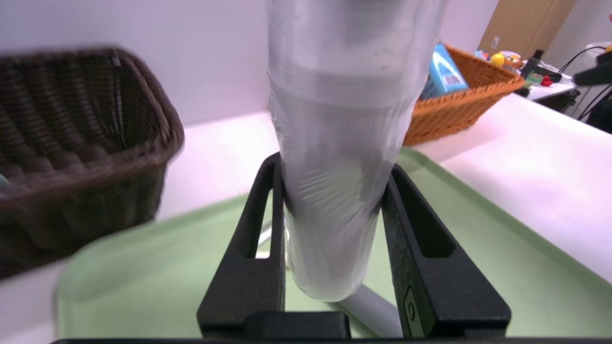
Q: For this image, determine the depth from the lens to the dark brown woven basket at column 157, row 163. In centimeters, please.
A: 19 centimeters
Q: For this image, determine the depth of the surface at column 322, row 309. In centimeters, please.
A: 23 centimeters
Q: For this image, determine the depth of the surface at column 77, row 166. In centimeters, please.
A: 30 centimeters
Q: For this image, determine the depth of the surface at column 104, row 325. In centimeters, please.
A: 20 centimeters
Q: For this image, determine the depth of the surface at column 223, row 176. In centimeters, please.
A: 34 centimeters
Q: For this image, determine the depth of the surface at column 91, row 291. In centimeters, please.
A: 22 centimeters
